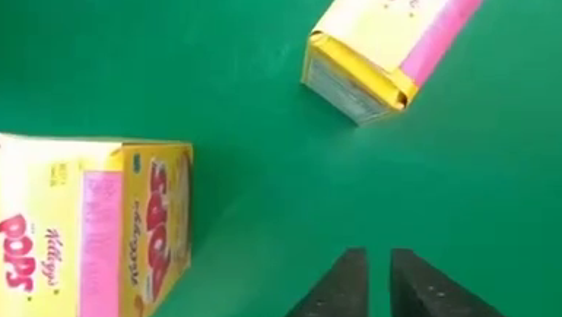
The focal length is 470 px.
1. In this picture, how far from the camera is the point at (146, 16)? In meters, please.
It's about 0.274 m away.
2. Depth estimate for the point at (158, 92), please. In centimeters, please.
The depth is 27.6 cm.
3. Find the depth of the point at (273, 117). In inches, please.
About 10.9 in from the camera.
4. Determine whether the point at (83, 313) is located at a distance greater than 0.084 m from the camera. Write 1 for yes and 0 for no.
1
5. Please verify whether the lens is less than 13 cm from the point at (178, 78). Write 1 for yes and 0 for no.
0
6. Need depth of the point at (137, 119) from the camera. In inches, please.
Estimated at 10.9 in.
